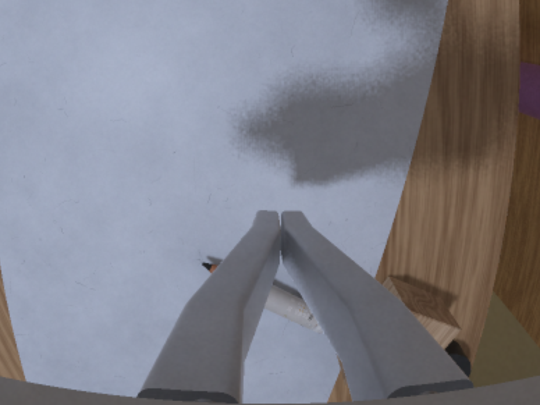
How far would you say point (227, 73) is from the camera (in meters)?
0.207

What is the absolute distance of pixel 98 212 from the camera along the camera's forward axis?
23.3 centimetres

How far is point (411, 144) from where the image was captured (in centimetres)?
22.9

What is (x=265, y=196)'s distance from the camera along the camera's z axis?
236mm

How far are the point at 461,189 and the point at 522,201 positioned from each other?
0.593 metres

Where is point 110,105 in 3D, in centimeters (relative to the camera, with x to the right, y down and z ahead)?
(-8.6, -5.3, 20.9)

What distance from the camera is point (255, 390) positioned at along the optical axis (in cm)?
29.9

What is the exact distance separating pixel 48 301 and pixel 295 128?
0.205 metres

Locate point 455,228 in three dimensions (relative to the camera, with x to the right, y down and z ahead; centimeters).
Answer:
(12.3, 1.7, 25.5)

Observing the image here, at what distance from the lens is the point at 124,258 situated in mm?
246

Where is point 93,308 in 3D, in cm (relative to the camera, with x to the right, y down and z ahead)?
(-12.1, 7.3, 26.0)

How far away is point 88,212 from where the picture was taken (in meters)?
0.232

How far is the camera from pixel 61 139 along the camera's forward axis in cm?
21.4

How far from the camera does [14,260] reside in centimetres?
24.2
